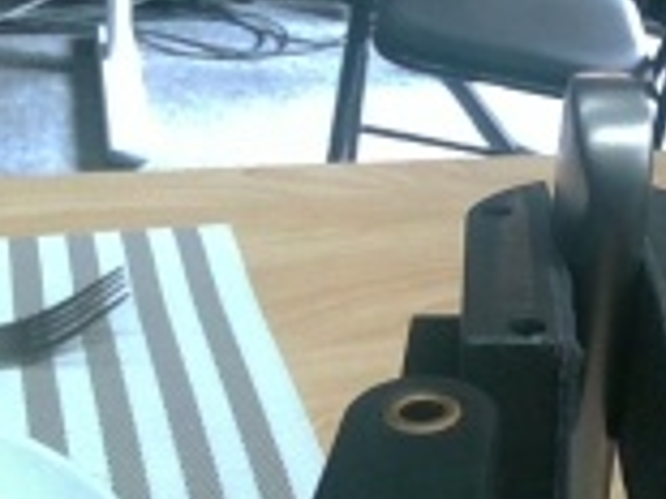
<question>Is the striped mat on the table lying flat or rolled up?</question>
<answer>The striped mat is lying flat.</answer>
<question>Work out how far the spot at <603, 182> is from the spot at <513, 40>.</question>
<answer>approximately 1083 mm</answer>
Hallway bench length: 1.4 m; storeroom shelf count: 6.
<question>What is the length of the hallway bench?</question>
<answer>The hallway bench is 1.4 m long.</answer>
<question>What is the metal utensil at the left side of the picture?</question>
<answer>A fork</answer>
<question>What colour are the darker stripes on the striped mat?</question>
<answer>Grey</answer>
